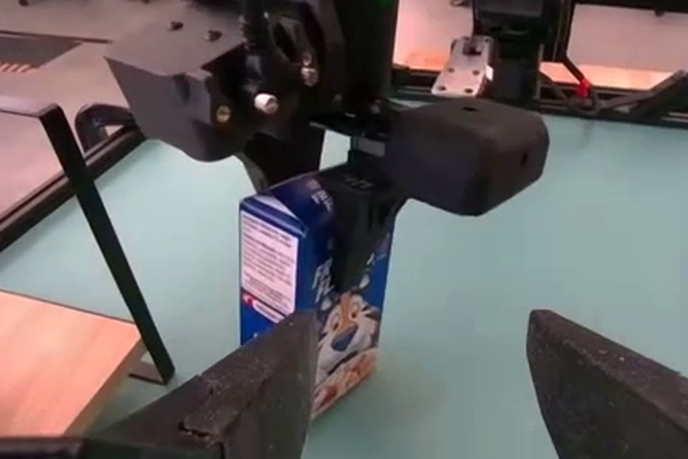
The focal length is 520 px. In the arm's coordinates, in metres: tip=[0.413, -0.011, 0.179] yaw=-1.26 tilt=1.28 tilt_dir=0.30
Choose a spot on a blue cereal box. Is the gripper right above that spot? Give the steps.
Blue cereal box: pixel (313, 294)
Spot straight below the gripper: below the picture
Error right in the picture ≈ -0.038 m
Error up in the picture ≈ 0.097 m
Picture right, in the arm's axes = (cos(yaw), sin(yaw)) = (cos(-1.26), sin(-1.26)) = (0.306, -0.952)
Picture up, in the arm's axes = (-sin(yaw), cos(yaw)) = (0.952, 0.306)
Move = error right * picture right + error up * picture up = -0.038 * (0.306, -0.952) + 0.097 * (0.952, 0.306) = (0.081, 0.066) m
Goal = tip + move = (0.413, -0.011) + (0.081, 0.066) = (0.494, 0.055) m
Distance to move = sqrt(0.081^2 + 0.066^2) = 0.104 m
Lined up (within 0.02 m)? 0.104 >= 0.02, so no
